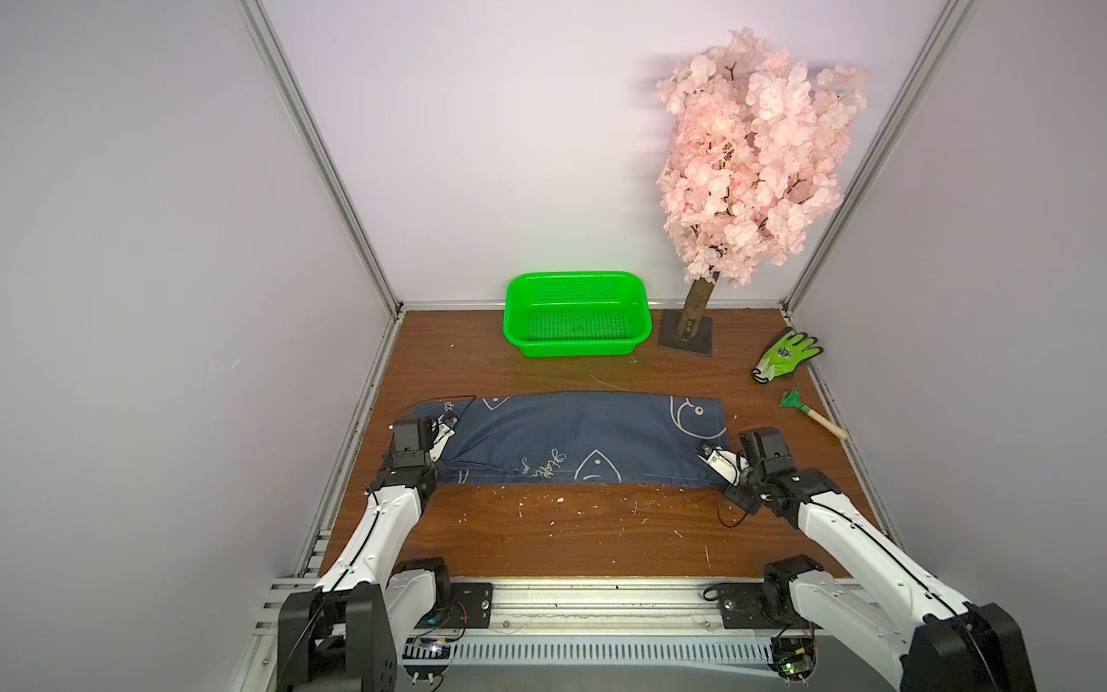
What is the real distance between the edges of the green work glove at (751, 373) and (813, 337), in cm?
23.0
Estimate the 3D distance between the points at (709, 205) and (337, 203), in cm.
82.4
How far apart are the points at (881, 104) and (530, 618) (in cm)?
119.7
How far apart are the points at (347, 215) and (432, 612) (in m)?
0.869
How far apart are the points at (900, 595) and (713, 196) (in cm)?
60.3
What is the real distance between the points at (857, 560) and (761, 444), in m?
0.199
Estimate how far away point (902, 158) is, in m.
0.872
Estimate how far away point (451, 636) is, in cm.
72.6
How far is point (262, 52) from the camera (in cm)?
74.6
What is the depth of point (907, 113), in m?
0.819
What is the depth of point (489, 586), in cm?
77.0
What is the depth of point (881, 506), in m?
0.908
